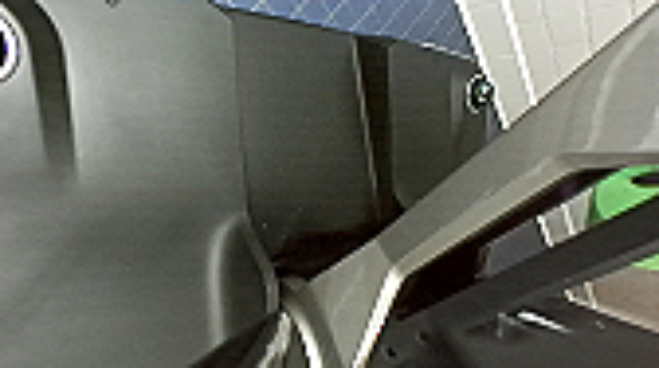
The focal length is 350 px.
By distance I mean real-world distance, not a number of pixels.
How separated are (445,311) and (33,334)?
0.262m

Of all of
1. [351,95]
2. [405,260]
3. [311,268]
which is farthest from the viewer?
[351,95]

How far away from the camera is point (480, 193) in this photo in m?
0.179

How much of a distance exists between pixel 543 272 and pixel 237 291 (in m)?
0.221

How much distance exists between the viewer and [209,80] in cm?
29.0

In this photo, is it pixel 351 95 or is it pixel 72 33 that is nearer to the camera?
pixel 72 33

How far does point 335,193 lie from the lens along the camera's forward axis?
40.7 centimetres

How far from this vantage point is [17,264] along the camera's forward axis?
22.1 centimetres

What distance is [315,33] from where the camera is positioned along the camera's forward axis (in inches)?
16.12

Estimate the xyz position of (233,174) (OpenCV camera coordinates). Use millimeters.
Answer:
(-79, -17, 303)

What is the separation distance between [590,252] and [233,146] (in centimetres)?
25.5

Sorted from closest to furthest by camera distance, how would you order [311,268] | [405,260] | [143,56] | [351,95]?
[405,260]
[143,56]
[311,268]
[351,95]

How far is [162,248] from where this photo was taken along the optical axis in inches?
10.66

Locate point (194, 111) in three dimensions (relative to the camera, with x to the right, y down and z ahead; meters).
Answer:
(-0.105, -0.066, 0.283)

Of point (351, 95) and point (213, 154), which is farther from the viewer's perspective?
point (351, 95)

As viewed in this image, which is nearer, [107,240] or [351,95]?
[107,240]

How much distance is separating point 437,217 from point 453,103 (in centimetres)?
33.9

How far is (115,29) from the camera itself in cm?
24.9

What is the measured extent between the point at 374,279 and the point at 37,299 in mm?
220

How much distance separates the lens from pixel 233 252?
29.3cm

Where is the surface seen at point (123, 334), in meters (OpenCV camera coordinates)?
(-0.148, 0.104, 0.256)

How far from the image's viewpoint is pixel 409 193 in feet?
1.453

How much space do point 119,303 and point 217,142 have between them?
14.2cm
